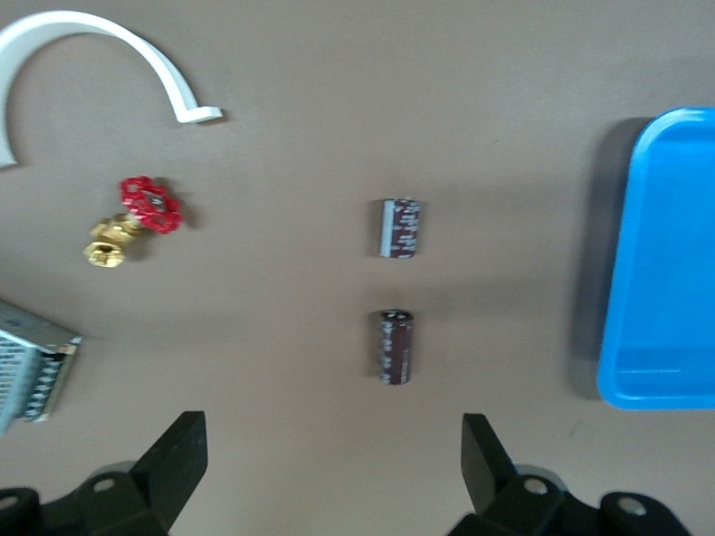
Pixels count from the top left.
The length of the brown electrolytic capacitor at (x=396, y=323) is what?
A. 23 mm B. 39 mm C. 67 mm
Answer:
C
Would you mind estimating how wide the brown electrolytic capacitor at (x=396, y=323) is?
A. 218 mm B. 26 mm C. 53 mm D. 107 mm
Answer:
B
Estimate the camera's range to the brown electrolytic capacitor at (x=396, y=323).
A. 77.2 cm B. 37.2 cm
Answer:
B
